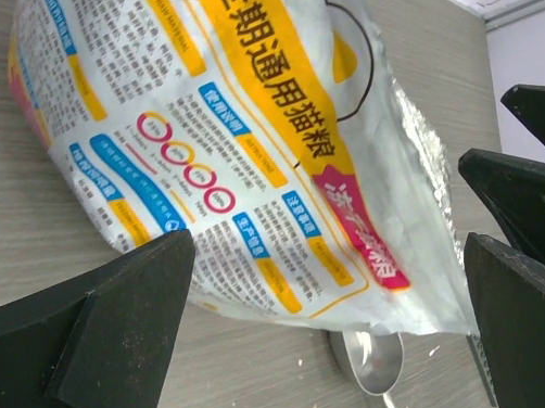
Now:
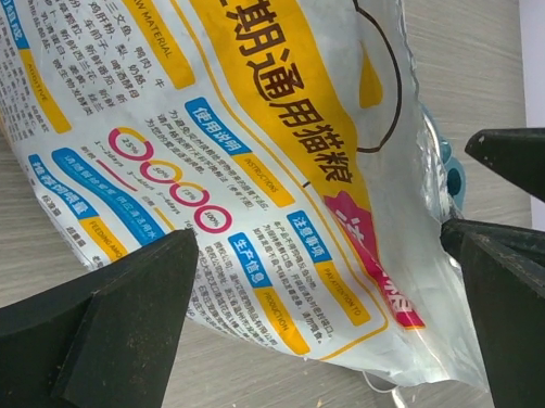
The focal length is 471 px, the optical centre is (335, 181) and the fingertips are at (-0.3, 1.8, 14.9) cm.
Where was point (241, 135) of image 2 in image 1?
[242, 115]
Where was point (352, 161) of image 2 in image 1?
[333, 134]
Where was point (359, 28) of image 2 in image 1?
[330, 18]
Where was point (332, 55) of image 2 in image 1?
[311, 42]
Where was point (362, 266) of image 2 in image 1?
[347, 240]
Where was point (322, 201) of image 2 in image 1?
[311, 180]
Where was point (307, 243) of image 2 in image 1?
[300, 221]
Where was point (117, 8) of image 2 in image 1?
[148, 14]
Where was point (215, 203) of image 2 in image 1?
[221, 184]
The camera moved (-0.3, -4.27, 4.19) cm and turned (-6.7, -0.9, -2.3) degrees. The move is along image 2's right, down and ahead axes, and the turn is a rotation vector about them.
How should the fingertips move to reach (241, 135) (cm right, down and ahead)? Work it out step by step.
Same point in image 1: (242, 115)
Lens distortion: small
Without the rotation = (242, 115) rotated by (6.7, 0.9, 2.3) degrees = (251, 54)
Parallax in y = 54 - 135 = -81 px
Pixels from centre = 54 - 181 = -127 px
Depth = (focal length * move down - pixels from centre * move ahead) / parallax = (471 * (-4.27) - (-127) * 4.19) / (-81) = (-2011.17 - (-532.13)) / (-81) = -1479.04 / (-81) = 18.3 cm
Right of the camera = (x - centre x) * depth / focal length = (241 - 335) * 18.3 / 471 = -3.7 cm
Down from the camera = (y - centre y) * depth / focal length = (135 - 181) * 18.3 / 471 = -1.8 cm
Offset = (right, down, depth) - fingertips = (-3.7, -1.8, 18.3) - (-0.3, 1.8, 14.9) = (-3.4, -3.6, 3.4) cm
Would the fingertips close on that exact spot? no
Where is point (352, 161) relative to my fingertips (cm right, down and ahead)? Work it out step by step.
Same point in image 1: (333, 134)
Lens distortion: small
Without the rotation = (333, 134) rotated by (6.7, 0.9, 2.3) degrees = (343, 78)
Parallax in y = 78 - 161 = -83 px
Pixels from centre = 78 - 181 = -103 px
Depth = (focal length * move down - pixels from centre * move ahead) / parallax = (471 * (-4.27) - (-103) * 4.19) / (-83) = (-2011.17 - (-431.57)) / (-83) = -1579.6 / (-83) = 19.0 cm
Right of the camera = (x - centre x) * depth / focal length = (352 - 335) * 19.0 / 471 = 0.7 cm
Down from the camera = (y - centre y) * depth / focal length = (161 - 181) * 19.0 / 471 = -0.8 cm
Offset = (right, down, depth) - fingertips = (0.7, -0.8, 19.0) - (-0.3, 1.8, 14.9) = (1.0, -2.6, 4.1) cm
Would the fingertips close on that exact spot? no
